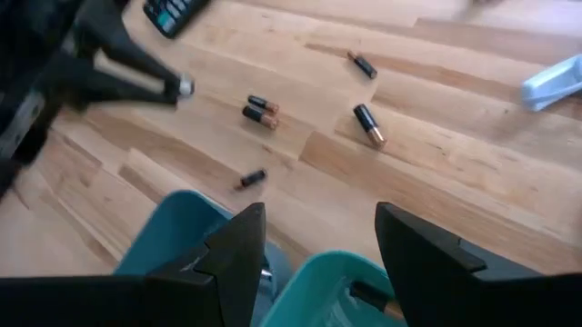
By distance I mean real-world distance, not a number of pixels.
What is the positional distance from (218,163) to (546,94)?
33.5 centimetres

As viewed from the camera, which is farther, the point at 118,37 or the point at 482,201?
the point at 482,201

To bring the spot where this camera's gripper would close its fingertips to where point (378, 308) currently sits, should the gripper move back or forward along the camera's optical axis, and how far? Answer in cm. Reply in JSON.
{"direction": "forward", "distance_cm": 14.4}

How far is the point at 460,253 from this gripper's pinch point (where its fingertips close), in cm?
5.0

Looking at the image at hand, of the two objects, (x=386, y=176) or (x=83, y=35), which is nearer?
(x=83, y=35)

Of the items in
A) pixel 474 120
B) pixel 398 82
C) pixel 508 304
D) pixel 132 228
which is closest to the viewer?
pixel 508 304

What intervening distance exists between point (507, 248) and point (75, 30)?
36.3 centimetres

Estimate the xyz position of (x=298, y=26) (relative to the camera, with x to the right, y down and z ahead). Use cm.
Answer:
(0.3, -18.2, 38.9)

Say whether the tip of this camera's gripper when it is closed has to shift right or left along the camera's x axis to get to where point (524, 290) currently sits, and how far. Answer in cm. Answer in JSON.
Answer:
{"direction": "right", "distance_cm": 2.5}

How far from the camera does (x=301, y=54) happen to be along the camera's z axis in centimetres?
37.4

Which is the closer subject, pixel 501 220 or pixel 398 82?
pixel 501 220

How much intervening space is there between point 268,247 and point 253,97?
18.3 cm

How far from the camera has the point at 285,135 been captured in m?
0.35

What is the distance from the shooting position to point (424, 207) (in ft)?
0.89

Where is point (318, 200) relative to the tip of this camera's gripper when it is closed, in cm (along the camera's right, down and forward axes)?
(1.3, 1.9, 20.0)

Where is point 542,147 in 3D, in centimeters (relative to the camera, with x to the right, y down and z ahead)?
(21.3, -1.4, 25.3)

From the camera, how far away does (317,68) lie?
35.9 centimetres

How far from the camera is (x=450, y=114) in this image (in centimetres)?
28.8

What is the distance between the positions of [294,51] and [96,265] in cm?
38.6

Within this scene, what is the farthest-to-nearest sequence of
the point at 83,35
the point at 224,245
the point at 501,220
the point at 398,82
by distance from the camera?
the point at 398,82 > the point at 501,220 > the point at 83,35 > the point at 224,245

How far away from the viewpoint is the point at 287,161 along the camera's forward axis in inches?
13.23

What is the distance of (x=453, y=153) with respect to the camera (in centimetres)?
27.7

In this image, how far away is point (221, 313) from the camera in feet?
0.20

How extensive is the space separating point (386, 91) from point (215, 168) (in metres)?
0.22

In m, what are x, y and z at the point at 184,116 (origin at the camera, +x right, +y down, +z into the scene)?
(-0.158, -0.067, 0.414)

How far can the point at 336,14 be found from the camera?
373mm

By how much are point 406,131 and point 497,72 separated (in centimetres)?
10.2
